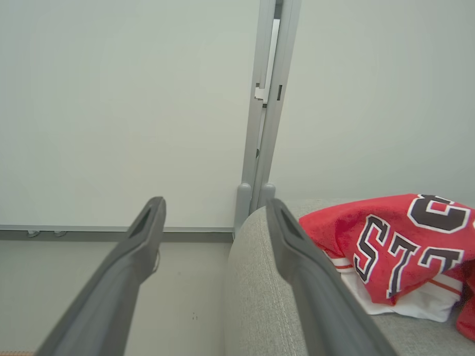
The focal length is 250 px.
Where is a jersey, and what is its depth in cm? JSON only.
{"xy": [412, 241], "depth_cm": 22.0}
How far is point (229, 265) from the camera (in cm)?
46.0
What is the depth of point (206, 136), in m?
0.64
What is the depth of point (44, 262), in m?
0.73
